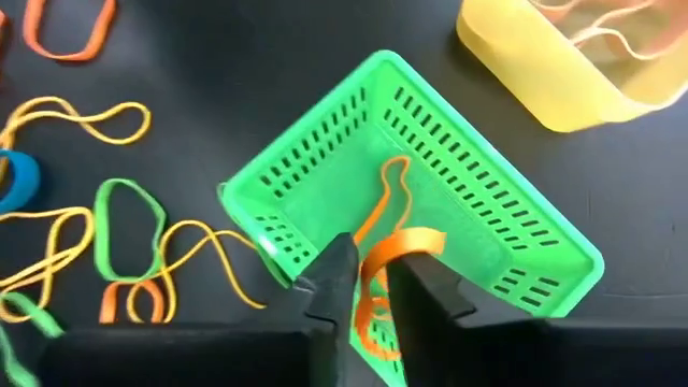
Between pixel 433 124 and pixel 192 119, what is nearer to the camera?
pixel 433 124

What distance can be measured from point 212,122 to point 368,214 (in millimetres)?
117

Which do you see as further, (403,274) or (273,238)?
(273,238)

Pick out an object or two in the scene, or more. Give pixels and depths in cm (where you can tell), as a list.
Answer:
- orange band (392, 246)
- green basket (516, 232): 19.2 cm

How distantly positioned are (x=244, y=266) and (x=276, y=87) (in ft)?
0.384

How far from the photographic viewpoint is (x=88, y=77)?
23.0cm

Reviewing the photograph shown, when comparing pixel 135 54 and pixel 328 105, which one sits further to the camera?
pixel 135 54

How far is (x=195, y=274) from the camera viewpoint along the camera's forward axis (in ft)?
0.692

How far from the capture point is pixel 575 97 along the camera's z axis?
0.615 feet

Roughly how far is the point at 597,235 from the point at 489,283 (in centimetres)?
8.0

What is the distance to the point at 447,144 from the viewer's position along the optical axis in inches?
7.36

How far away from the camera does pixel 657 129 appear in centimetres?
23.2

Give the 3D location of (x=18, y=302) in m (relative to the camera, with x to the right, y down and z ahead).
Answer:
(-0.189, 0.065, 0.202)

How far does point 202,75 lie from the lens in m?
0.232

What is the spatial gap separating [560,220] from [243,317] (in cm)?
17.9

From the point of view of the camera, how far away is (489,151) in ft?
0.556

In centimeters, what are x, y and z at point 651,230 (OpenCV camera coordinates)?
(19.8, 2.5, 22.1)

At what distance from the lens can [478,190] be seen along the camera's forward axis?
19.3 centimetres
